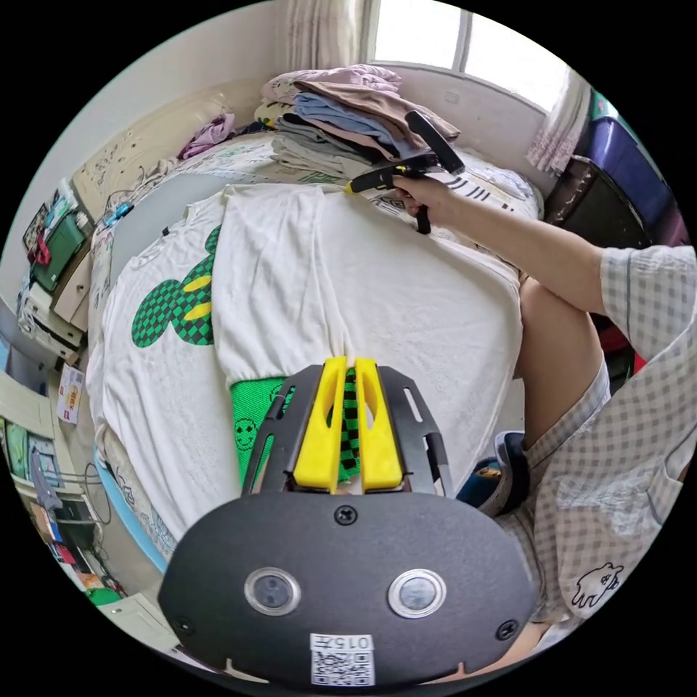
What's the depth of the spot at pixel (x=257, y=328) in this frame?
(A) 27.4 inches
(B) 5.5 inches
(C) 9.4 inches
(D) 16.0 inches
(C)
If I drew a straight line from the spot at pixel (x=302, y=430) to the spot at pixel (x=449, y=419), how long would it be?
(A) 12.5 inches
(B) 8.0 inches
(B)
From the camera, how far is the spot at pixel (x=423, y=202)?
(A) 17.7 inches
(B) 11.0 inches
(B)
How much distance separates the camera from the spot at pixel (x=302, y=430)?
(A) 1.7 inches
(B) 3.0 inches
(B)
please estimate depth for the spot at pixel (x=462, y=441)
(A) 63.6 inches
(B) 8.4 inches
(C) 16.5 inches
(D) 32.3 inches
(B)
